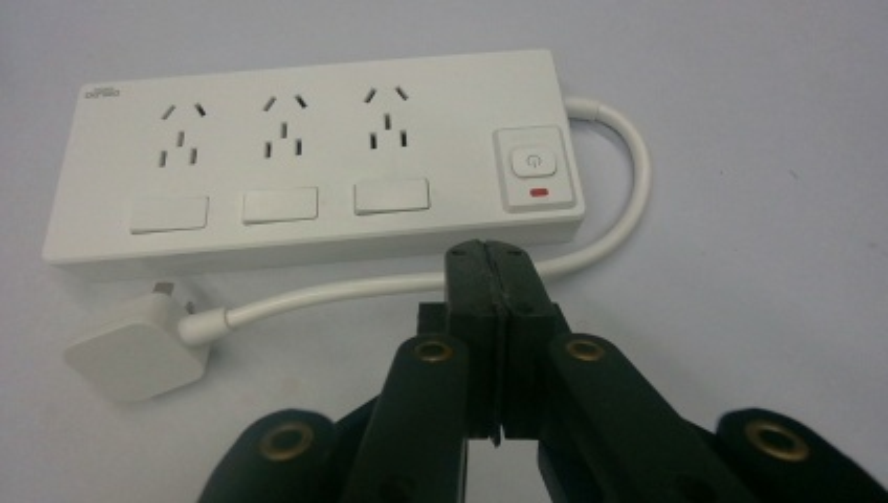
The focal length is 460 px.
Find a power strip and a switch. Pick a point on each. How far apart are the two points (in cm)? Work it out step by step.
Power strip: at (262, 168), depth ≈ 18.8 cm
Switch: at (162, 214), depth ≈ 18.1 cm
Offset across the image ≈ 4.2 cm
Depth offset = 18.8 − 18.1 = 0.7 cm
Straight-line distance = √(offset across the image² + depth offset²) = √(4.2² + 0.7²) = 4.3 cm
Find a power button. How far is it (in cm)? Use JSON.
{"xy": [535, 162], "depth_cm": 18.4}
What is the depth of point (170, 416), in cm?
17.8
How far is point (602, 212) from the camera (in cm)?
20.6
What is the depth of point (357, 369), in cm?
18.3
